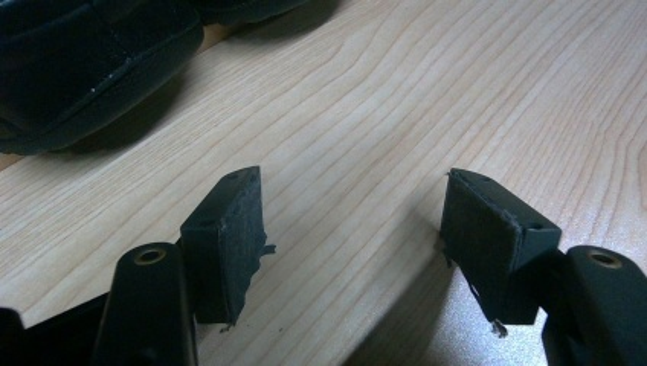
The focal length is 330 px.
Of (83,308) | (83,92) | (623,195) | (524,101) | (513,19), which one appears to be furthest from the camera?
(513,19)

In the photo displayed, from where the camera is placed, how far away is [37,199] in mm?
113

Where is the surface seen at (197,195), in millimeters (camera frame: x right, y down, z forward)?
(-43, 4, 113)

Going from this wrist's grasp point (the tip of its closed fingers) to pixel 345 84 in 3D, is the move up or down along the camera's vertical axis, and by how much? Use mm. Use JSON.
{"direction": "up", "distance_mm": 44}

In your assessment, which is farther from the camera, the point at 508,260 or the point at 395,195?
the point at 395,195

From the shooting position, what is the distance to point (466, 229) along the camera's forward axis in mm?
80

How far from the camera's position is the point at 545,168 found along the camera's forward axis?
0.119 meters

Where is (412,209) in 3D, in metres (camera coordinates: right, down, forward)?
(0.030, 0.009, 0.111)

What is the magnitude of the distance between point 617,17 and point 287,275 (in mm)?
199

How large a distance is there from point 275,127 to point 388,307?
76 millimetres

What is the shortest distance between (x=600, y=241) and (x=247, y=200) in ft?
0.364

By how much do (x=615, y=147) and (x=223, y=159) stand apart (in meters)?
0.146

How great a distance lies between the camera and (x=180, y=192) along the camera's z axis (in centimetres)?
11.4

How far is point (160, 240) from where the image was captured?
105 millimetres

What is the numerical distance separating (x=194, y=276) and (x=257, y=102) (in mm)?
85

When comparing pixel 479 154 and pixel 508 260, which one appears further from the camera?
pixel 479 154

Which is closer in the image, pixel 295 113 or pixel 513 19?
pixel 295 113

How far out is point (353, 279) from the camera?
0.328 ft

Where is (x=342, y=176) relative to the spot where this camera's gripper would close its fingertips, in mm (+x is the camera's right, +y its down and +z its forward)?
(-3, -5, 6)

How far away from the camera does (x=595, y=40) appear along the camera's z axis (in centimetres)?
15.3

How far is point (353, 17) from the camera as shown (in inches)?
6.33

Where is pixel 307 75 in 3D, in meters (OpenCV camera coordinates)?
(-0.007, -0.046, 0.142)

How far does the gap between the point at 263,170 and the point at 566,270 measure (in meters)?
0.091

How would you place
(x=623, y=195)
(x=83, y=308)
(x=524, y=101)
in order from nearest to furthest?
(x=83, y=308)
(x=623, y=195)
(x=524, y=101)

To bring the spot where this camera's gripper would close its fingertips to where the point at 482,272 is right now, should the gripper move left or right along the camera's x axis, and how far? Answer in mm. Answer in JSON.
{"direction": "right", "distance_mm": 26}

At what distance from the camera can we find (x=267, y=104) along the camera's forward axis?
134 mm

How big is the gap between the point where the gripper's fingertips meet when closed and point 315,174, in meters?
0.015
